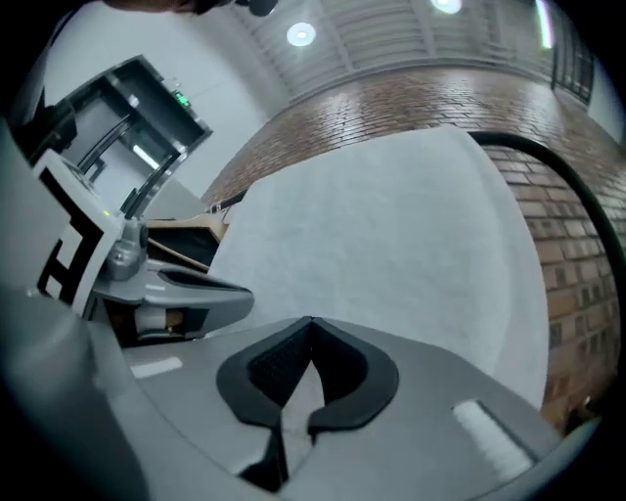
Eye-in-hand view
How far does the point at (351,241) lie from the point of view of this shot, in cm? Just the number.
13.1
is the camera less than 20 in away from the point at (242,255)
yes
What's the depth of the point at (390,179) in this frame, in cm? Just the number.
13.9
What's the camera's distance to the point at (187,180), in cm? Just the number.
153.8
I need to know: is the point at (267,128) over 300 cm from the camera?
no
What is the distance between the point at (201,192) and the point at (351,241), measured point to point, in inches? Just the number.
94.4
